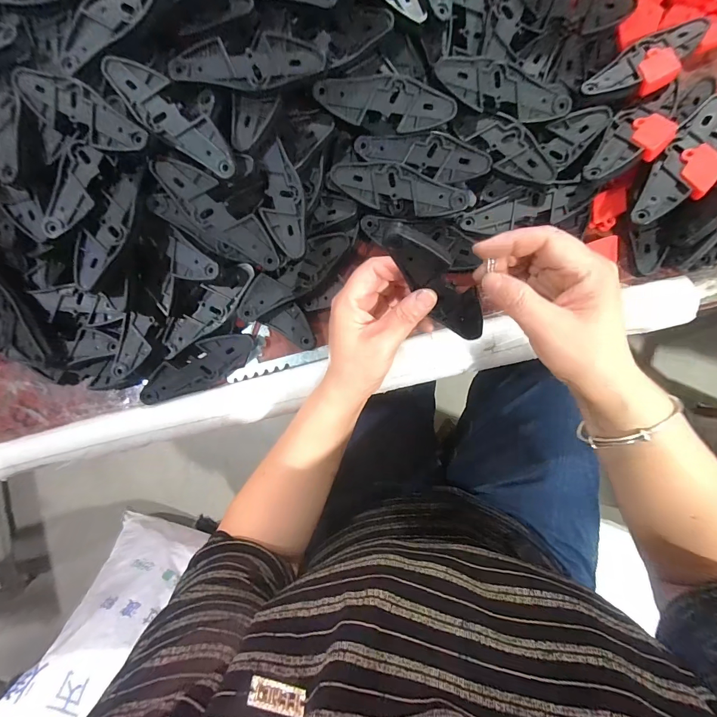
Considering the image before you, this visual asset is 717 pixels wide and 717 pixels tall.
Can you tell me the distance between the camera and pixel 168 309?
0.34m

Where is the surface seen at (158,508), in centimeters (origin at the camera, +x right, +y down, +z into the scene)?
(-64.8, 48.6, 114.7)

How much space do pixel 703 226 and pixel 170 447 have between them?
121.3 cm

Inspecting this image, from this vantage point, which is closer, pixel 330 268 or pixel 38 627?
pixel 330 268

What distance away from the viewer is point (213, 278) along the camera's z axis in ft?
1.04

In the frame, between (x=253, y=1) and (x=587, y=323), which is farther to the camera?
(x=253, y=1)

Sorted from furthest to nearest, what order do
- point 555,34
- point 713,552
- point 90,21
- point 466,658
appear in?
1. point 555,34
2. point 90,21
3. point 713,552
4. point 466,658

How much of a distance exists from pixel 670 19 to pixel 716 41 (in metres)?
0.05

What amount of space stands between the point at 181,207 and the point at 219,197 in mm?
36

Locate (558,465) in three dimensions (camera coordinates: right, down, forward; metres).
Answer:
(0.251, 0.135, 0.445)

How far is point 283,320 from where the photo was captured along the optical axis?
0.35 m

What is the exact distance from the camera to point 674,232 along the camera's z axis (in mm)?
322

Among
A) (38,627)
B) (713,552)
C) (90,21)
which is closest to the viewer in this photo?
(713,552)

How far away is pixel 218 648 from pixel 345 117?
1.352 ft

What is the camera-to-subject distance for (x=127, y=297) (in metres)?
0.32

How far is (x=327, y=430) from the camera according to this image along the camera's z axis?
1.005ft

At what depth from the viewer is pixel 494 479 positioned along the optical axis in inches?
18.12

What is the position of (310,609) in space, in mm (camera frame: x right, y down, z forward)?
(-28, 145, 204)

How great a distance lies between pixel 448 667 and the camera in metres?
0.20

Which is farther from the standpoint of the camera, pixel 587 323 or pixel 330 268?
pixel 330 268

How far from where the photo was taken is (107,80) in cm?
28.5

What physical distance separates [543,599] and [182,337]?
361mm

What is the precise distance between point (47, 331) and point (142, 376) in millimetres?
106
